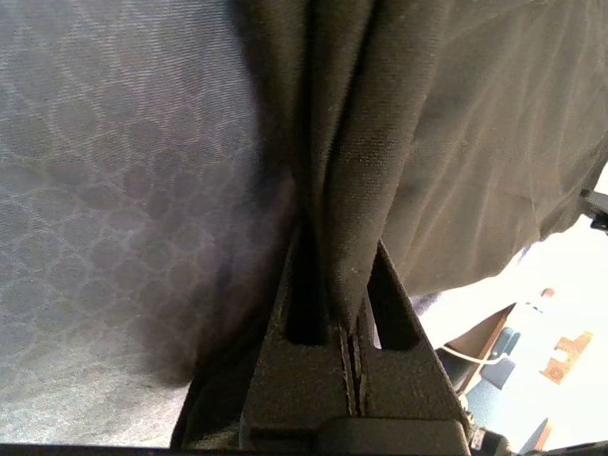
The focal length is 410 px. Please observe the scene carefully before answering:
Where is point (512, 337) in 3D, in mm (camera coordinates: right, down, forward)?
(698, 367, 1378)

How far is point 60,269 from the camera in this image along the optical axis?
8.4cm

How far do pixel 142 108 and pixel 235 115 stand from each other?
1.9 cm

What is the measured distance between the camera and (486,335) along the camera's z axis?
1.414 meters

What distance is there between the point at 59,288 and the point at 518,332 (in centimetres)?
154.3

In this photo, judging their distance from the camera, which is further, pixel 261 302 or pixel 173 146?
pixel 261 302

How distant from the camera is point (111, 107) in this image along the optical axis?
7.6cm

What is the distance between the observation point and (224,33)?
7.7cm

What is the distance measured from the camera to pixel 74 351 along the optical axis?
9.5 centimetres

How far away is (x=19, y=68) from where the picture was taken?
6.4 cm

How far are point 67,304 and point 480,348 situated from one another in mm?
1550

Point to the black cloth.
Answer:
(461, 159)

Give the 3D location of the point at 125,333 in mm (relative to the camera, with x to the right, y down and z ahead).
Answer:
(-45, 27, 102)

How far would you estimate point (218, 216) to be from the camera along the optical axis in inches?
3.93

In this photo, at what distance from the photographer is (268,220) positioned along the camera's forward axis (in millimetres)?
109

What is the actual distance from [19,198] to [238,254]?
5.1 centimetres
